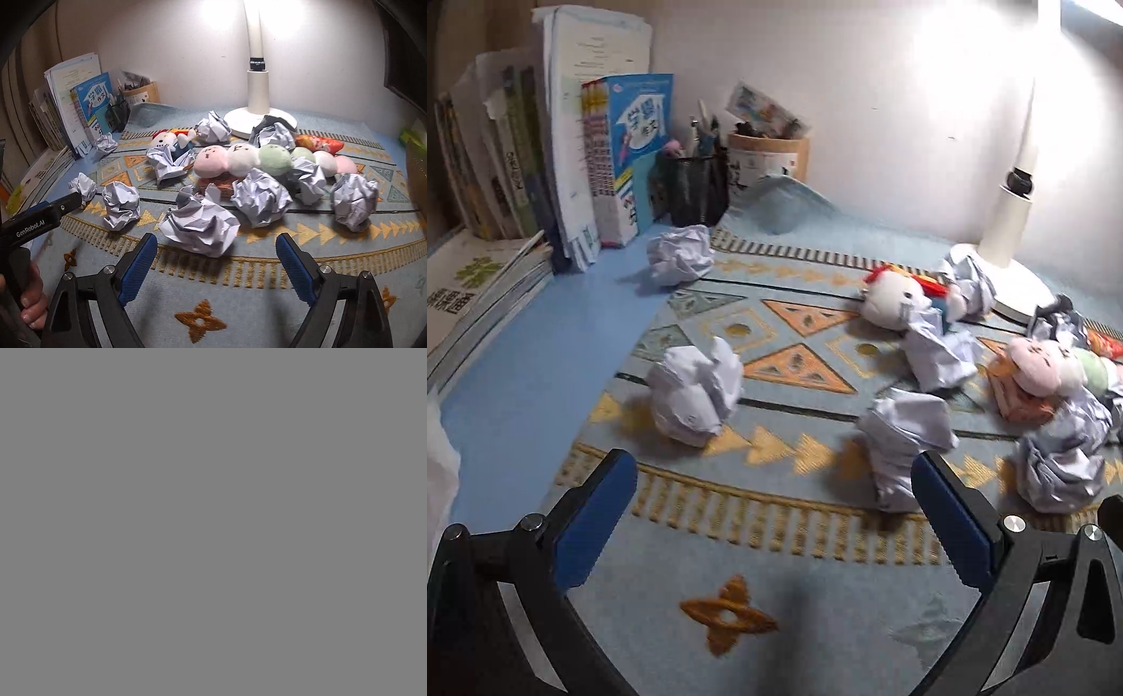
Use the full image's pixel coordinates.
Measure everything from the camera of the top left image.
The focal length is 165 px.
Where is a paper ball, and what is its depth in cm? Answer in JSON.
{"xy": [203, 226], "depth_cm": 12.4}
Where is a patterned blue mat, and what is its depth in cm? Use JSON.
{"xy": [240, 284], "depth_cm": 12.7}
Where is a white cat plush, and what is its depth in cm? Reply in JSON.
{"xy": [167, 140], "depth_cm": 25.1}
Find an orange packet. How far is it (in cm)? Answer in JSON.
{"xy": [318, 143], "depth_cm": 19.8}
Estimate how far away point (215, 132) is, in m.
0.259
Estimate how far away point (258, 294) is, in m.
0.118
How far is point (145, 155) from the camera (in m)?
0.295
